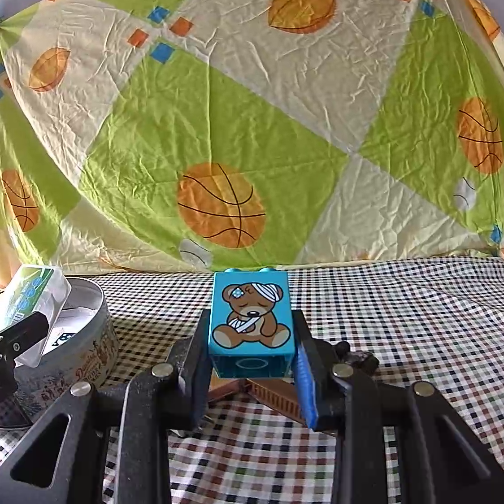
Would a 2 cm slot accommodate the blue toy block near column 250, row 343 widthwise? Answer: no
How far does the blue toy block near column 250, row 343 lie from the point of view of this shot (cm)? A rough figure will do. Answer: 10
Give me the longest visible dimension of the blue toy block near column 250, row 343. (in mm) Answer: 45
